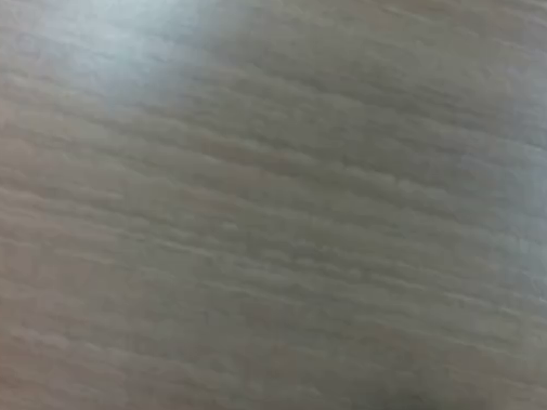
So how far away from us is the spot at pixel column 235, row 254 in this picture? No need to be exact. Around 17 centimetres.
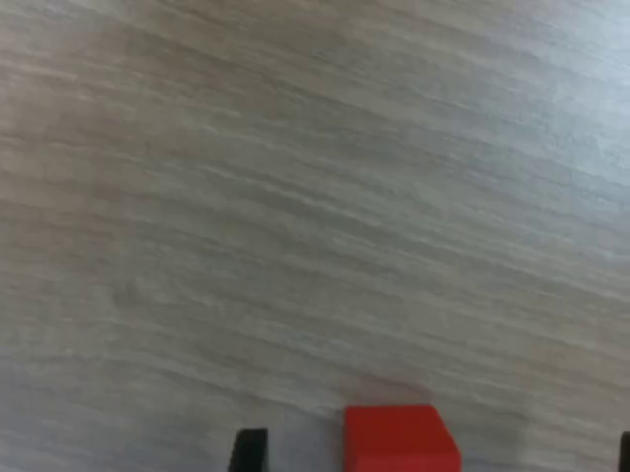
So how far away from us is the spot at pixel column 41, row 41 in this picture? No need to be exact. Around 14 centimetres.
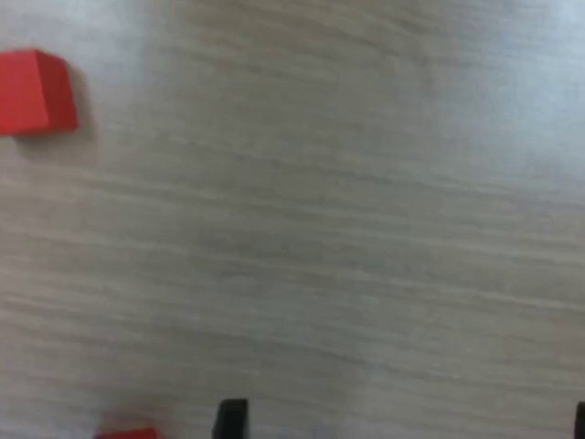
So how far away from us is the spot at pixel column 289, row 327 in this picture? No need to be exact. Around 22 centimetres.
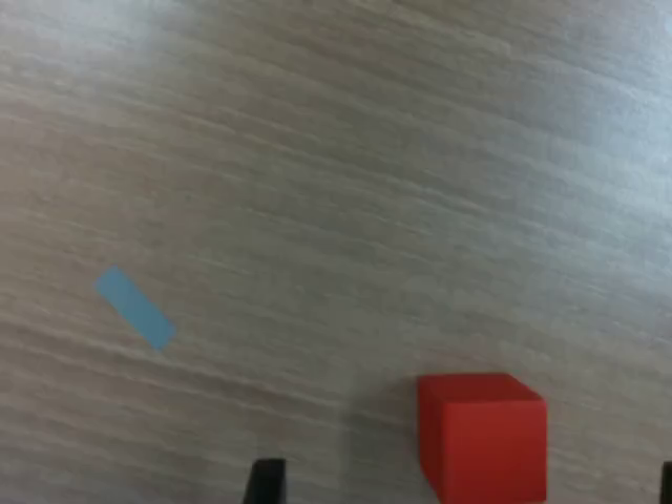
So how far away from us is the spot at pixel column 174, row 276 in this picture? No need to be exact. Around 16 centimetres.
